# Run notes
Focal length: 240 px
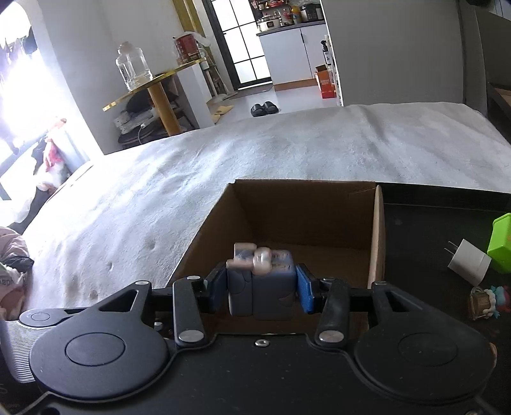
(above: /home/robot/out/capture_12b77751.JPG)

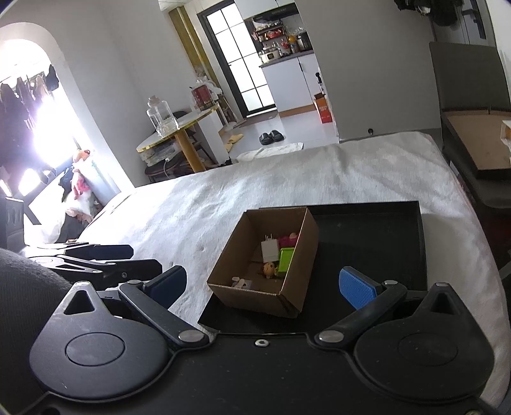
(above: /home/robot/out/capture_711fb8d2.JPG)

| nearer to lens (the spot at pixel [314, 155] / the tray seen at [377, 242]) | The tray seen at [377, 242] |
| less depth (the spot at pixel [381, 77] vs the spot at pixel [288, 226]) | The spot at pixel [288, 226] |
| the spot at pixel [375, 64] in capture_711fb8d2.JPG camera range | 1204 mm |
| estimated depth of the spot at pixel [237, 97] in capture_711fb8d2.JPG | 3185 mm |
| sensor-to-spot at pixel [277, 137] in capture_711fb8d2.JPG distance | 2201 mm |
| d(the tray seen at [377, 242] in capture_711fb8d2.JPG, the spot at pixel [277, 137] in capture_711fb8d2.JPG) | 1933 mm |
